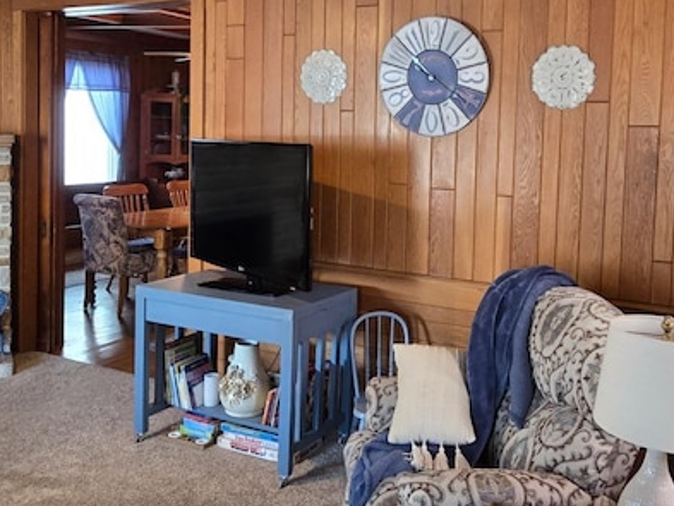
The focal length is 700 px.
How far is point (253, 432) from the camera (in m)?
3.172
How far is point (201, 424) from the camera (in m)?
3.277
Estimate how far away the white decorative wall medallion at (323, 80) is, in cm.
342.2
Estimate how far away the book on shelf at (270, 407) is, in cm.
314.1
